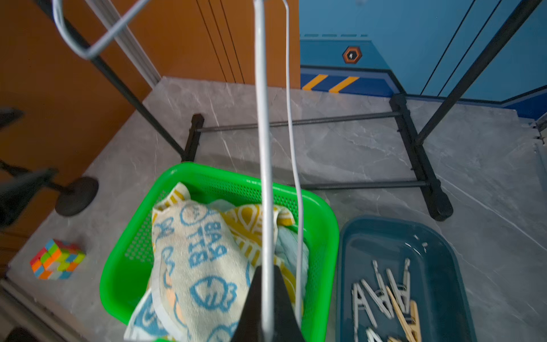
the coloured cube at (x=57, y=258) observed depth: 411 mm
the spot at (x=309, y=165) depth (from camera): 477 mm
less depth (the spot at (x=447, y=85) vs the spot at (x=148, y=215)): the spot at (x=148, y=215)
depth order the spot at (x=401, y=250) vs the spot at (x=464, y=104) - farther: the spot at (x=464, y=104)
